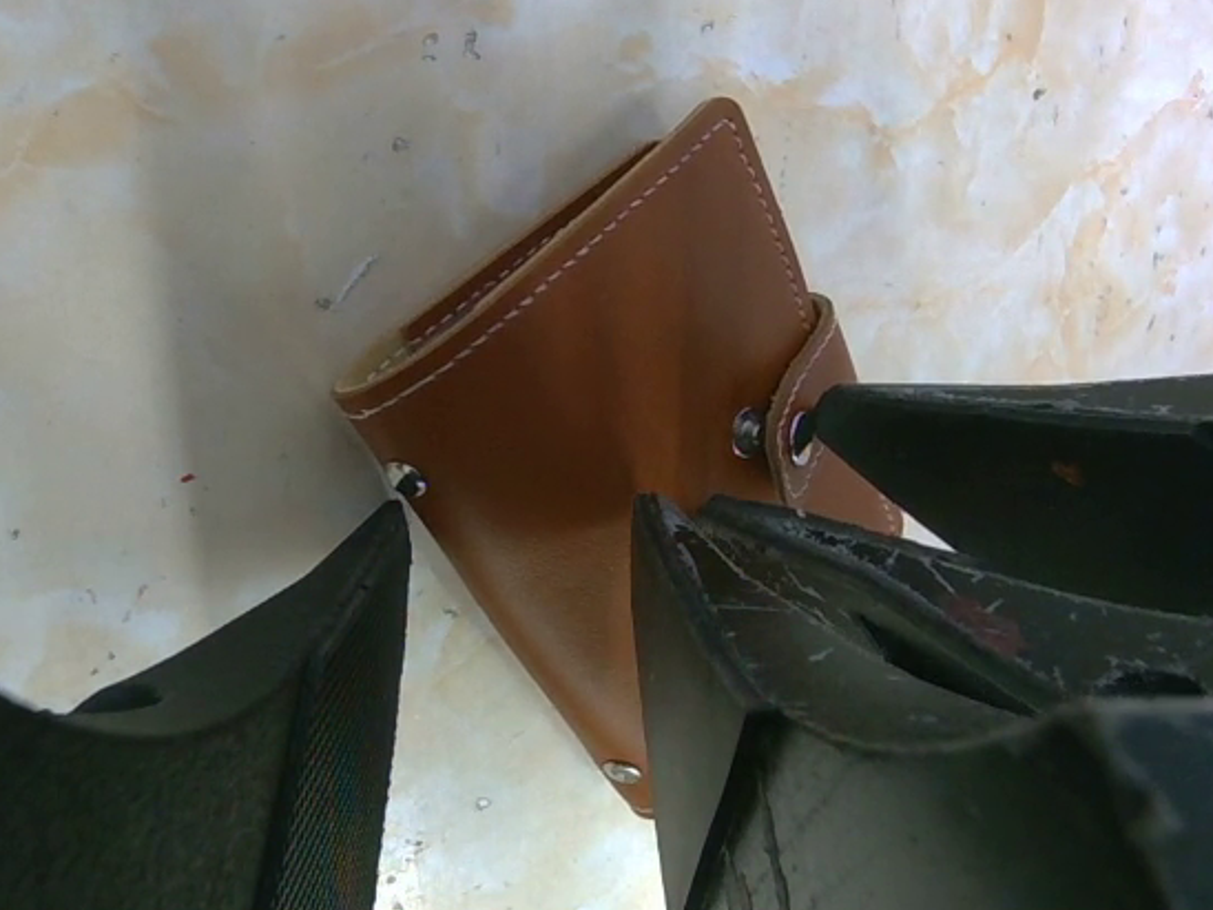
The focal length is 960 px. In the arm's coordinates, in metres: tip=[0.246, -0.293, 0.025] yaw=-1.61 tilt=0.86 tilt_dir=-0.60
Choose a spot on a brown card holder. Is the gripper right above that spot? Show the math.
Brown card holder: pixel (614, 370)
Where the gripper would land: (522, 518)
Offset right in the image: about 0.012 m
Offset up in the image: about 0.022 m
Image right, in the arm's axes = (cos(yaw), sin(yaw)) = (cos(-1.61), sin(-1.61)) = (-0.039, -0.999)
Image up, in the arm's axes = (-sin(yaw), cos(yaw)) = (0.999, -0.039)
Move = offset right * image right + offset up * image up = 0.012 * (-0.039, -0.999) + 0.022 * (0.999, -0.039) = (0.022, -0.013) m
Target = tip + move = (0.246, -0.293) + (0.022, -0.013) = (0.268, -0.306) m
Length of the move = sqrt(0.022^2 + (-0.013)^2) = 0.026 m
Lined up (within 0.02 m)? 0.026 >= 0.02, so no
